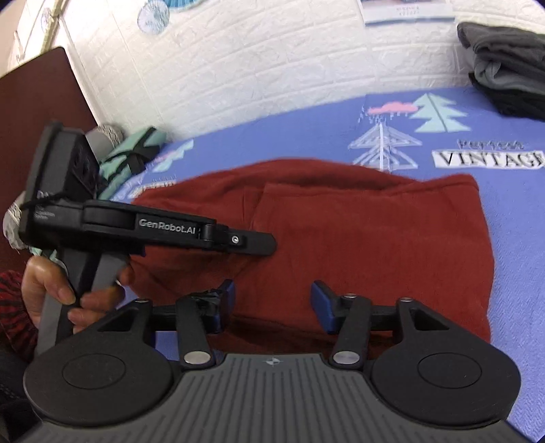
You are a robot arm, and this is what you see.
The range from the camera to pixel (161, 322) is 3.3 in.
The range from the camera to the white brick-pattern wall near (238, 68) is 22.6 in.
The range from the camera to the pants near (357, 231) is 7.4 in.
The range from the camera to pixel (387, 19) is 14.4 in.
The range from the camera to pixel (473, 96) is 12.4 in.
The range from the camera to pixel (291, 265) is 7.5 in.
